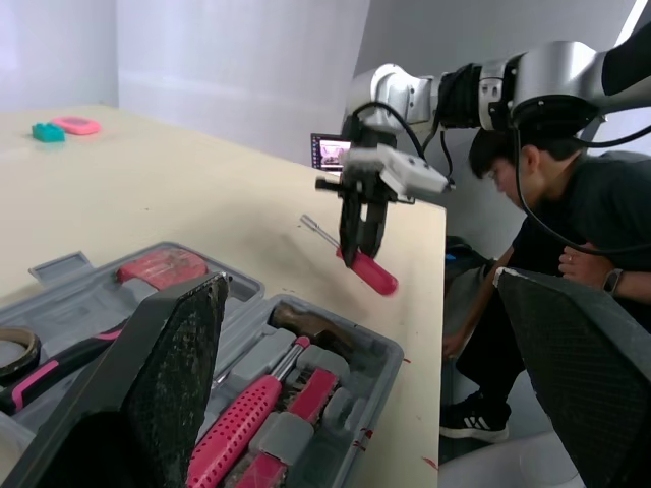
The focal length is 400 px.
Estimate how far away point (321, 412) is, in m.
0.242
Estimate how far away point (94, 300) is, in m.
0.290
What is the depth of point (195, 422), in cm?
7.7
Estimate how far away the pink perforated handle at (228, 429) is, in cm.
21.5
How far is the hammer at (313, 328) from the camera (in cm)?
31.8
